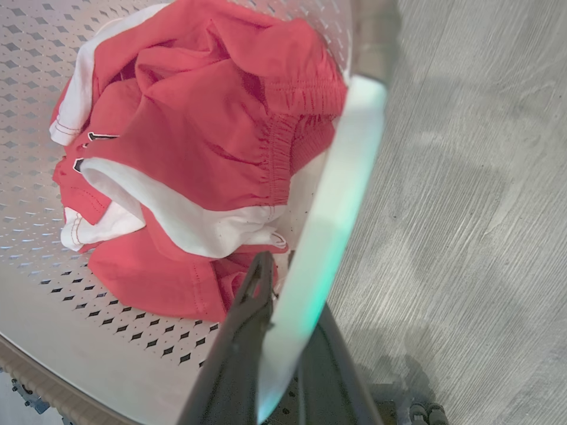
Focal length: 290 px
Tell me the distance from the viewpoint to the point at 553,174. Approx. 305 millimetres.
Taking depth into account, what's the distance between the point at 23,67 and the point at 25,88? Approx. 15 millimetres.
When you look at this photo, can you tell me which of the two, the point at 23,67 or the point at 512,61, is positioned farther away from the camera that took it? The point at 512,61.
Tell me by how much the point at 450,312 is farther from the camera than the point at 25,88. Approx. 149 millimetres.
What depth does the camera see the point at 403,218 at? Approx. 354 millimetres.
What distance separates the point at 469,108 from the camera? Approx. 314 millimetres.
